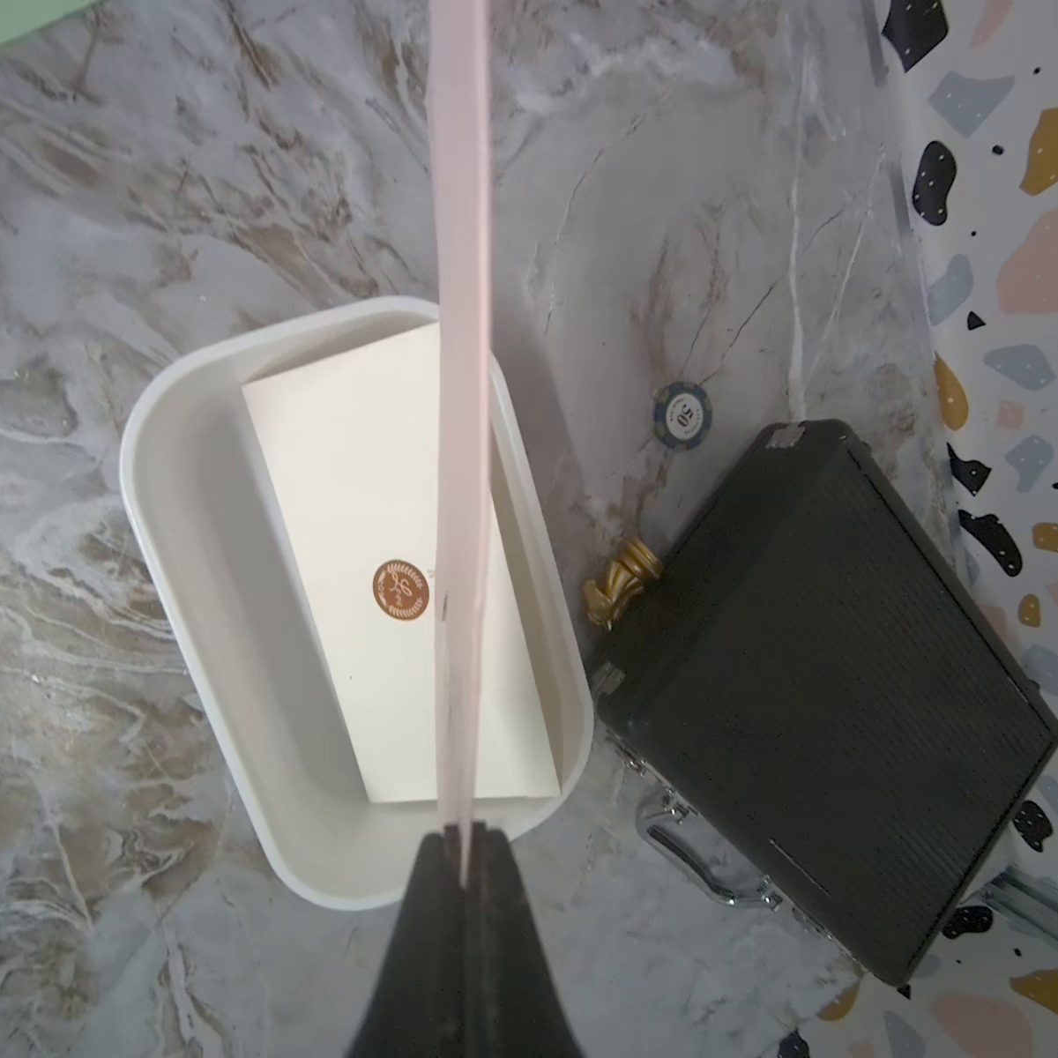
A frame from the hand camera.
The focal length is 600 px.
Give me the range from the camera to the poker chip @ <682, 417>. about 36.5 cm
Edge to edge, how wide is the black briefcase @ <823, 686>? about 20.3 cm
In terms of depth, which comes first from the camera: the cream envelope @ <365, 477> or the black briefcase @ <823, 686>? the cream envelope
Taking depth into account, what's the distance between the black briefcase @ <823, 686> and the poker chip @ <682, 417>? about 16.6 cm
